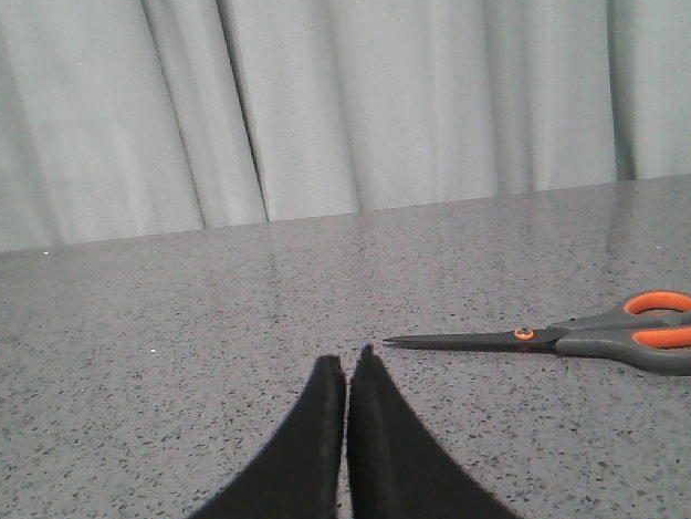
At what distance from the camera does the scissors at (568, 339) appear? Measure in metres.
0.301 m
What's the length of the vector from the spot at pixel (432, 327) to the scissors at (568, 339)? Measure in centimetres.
8.2 cm
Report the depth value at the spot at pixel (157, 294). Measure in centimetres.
45.3 cm
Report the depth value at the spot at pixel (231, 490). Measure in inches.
2.7 in
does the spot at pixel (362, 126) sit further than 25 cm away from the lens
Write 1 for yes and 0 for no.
1
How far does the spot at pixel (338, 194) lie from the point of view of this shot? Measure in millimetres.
602 mm
